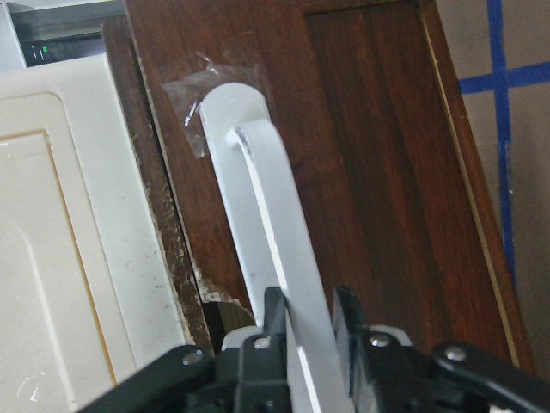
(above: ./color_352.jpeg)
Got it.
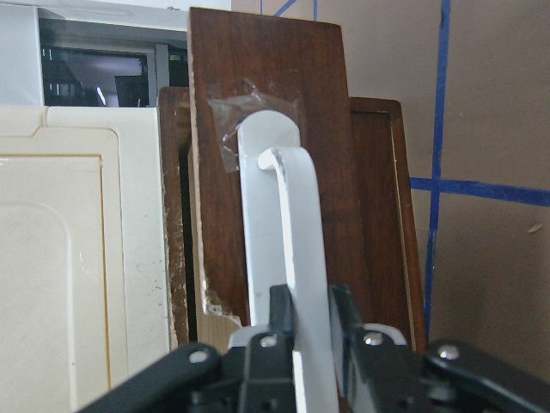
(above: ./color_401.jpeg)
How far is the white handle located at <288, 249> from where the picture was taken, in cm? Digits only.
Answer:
14.8
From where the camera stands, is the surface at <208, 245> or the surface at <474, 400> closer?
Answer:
surface at <474, 400>
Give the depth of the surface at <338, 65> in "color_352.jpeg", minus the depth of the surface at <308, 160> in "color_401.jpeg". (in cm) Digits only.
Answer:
8.7
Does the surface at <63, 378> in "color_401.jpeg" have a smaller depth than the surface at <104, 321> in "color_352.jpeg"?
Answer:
Nope
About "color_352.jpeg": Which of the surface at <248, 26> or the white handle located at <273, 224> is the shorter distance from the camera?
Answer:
white handle located at <273, 224>
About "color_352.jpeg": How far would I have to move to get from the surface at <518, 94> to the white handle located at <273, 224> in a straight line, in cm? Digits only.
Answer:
16.9
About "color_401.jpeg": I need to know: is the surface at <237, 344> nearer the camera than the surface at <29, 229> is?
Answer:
Yep
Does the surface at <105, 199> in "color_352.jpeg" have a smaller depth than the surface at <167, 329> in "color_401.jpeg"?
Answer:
Yep
